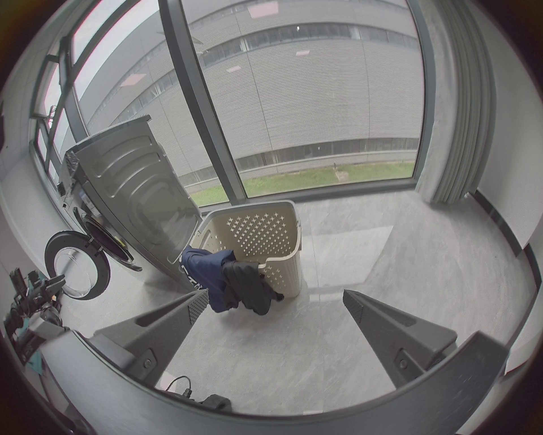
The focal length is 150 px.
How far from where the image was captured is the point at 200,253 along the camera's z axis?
47.5 centimetres

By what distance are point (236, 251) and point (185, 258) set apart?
1.129 feet

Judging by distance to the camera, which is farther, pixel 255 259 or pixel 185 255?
pixel 255 259

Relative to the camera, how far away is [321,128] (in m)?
0.81

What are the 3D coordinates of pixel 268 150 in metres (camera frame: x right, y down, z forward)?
(-0.022, -0.447, 0.941)

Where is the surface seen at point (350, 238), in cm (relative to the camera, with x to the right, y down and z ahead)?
(43.5, 11.9, 75.0)

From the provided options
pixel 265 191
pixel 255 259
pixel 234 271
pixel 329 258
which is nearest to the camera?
pixel 234 271

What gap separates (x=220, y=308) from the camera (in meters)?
0.53

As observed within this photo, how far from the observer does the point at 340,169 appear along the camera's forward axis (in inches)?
38.91

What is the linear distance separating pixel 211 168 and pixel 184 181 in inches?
11.89

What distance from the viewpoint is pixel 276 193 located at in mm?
1155

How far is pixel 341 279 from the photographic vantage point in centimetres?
59.9

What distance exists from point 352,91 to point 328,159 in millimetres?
476

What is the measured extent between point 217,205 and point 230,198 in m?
0.28

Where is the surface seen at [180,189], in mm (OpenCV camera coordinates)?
(-459, -136, 656)

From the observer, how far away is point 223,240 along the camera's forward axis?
2.170 ft

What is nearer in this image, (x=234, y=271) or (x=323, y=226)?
(x=234, y=271)

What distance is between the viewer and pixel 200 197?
1199mm

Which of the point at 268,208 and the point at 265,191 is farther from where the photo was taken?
the point at 265,191

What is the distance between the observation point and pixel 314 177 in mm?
1048

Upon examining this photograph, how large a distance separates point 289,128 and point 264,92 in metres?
0.27

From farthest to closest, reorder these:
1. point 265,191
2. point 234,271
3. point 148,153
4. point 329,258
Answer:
point 265,191, point 329,258, point 148,153, point 234,271

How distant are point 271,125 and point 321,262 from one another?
845 millimetres
